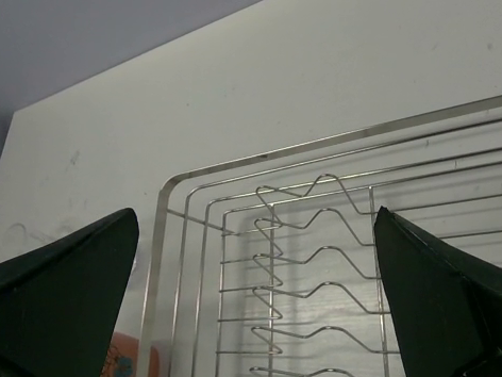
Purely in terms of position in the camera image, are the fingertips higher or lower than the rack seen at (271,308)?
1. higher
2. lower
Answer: 1
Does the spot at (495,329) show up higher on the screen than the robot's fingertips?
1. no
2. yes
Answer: 1
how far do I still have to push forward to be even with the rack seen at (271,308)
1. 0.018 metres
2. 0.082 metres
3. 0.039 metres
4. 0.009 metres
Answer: 2
